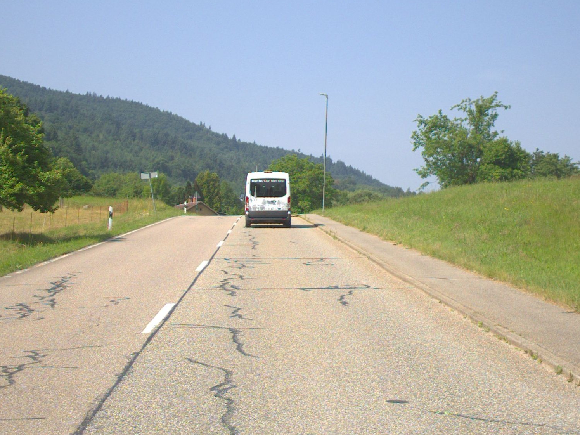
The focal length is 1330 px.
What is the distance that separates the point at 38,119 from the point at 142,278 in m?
18.8

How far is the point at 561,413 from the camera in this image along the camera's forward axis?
9.66 m

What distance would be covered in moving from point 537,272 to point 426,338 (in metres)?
8.21

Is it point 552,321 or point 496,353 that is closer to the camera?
point 496,353

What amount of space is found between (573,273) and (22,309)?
30.0ft

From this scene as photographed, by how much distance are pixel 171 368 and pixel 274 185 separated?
4532 cm

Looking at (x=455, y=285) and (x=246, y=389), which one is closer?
(x=246, y=389)

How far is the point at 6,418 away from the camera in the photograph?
950 centimetres

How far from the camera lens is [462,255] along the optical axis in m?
28.2

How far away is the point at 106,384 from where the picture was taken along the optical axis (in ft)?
35.8

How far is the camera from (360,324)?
632 inches

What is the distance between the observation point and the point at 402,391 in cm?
1064

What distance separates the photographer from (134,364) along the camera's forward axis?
40.1ft

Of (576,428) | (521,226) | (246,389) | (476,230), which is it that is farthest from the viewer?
(476,230)

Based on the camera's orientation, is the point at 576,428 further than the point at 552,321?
No

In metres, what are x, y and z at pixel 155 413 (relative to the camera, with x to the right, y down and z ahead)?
(-0.96, 1.39, 9.46)

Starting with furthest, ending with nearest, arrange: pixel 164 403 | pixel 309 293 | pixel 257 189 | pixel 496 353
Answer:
pixel 257 189, pixel 309 293, pixel 496 353, pixel 164 403

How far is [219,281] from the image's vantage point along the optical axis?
2382 cm

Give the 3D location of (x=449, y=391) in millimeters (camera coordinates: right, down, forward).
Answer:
(1279, 1386, 10673)

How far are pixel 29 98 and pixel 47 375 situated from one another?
3290 centimetres

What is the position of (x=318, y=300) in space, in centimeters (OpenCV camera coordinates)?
(42, 123, 1969)

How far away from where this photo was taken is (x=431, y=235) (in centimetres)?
3600

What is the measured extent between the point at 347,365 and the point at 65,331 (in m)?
4.59
